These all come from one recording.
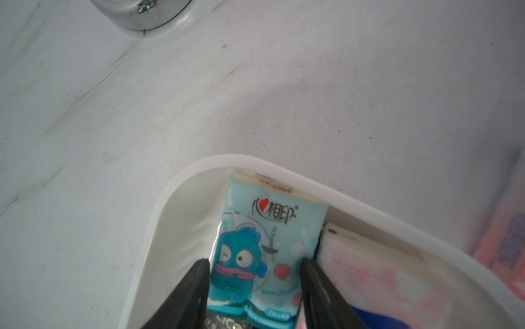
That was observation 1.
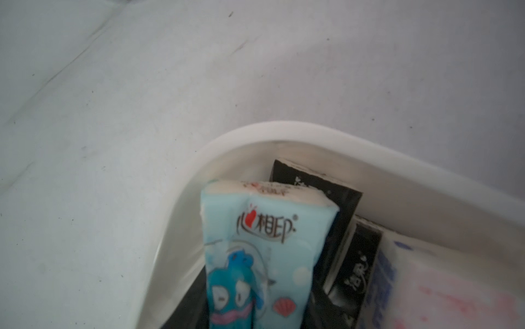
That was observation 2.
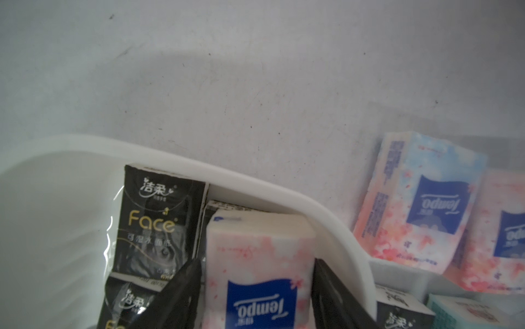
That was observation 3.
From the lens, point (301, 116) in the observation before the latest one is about 11.9 cm away.
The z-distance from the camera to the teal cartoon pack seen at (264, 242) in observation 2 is 6.3 cm.
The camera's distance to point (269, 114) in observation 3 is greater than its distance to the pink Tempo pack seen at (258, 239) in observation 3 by 5.1 cm.
